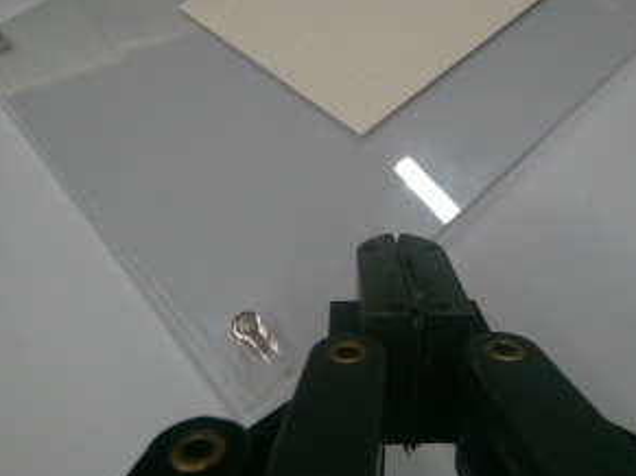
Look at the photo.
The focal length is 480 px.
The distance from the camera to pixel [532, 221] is 14.2 cm.
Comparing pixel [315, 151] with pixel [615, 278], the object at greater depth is pixel [315, 151].
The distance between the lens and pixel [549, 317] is 12.6 cm.
